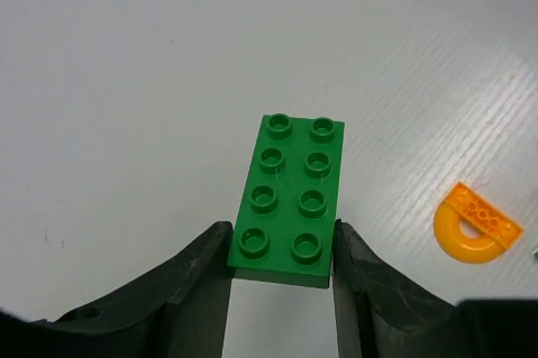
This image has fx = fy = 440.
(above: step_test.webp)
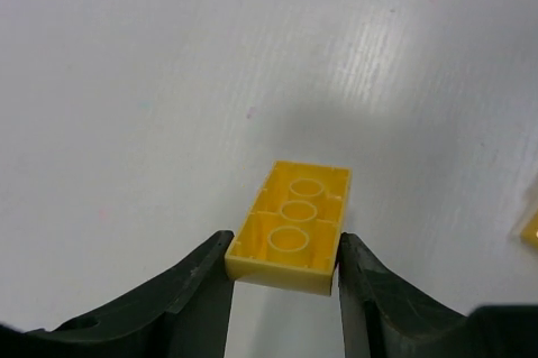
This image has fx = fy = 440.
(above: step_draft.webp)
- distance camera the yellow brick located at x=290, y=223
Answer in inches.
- 5.7 inches or so.
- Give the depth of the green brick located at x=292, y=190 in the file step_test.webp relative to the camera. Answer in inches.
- The green brick located at x=292, y=190 in the file step_test.webp sits about 5.7 inches away.
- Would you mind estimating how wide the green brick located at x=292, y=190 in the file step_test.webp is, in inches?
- 1.2 inches or so.
